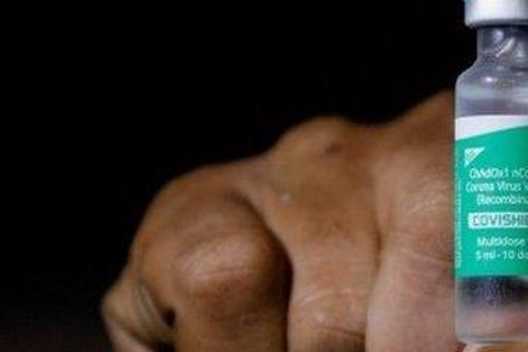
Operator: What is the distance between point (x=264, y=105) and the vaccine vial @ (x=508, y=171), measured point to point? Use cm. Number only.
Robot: 10.5
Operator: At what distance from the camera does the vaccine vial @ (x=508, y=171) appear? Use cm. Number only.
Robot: 33.7
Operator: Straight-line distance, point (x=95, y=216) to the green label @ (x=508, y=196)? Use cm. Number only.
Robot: 12.4
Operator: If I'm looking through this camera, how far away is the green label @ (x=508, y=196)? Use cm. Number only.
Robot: 33.7
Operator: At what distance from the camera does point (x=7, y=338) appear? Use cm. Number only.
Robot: 42.4
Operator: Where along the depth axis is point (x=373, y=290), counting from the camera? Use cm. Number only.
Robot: 37.0
